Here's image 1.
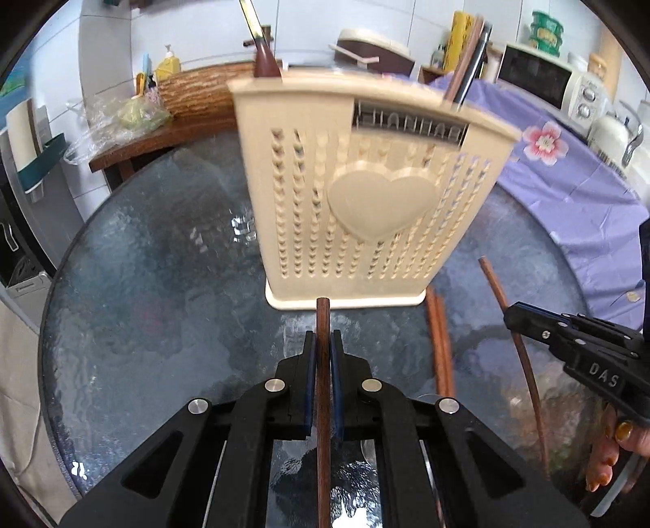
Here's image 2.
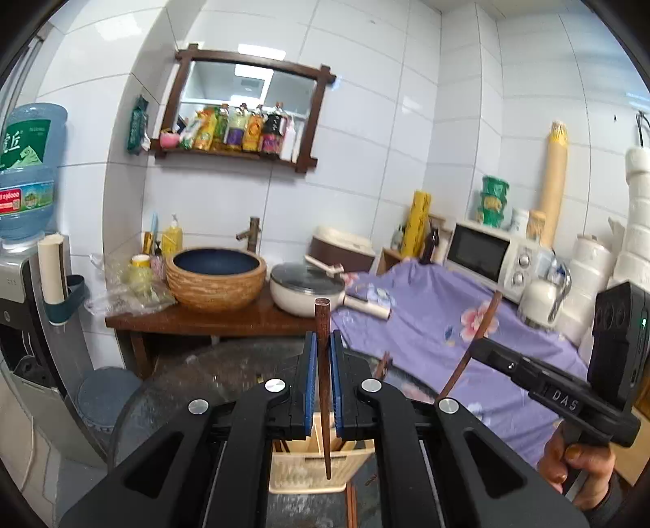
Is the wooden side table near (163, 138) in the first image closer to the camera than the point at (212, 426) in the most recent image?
no
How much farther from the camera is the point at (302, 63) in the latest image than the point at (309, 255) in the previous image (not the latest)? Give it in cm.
75.1 cm
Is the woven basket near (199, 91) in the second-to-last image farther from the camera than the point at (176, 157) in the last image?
no
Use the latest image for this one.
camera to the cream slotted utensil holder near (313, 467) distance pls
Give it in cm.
about 25.4 cm
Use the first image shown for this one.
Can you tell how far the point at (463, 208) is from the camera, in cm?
about 12.4 cm
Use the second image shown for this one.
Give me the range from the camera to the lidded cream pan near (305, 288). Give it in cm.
about 84.7 cm
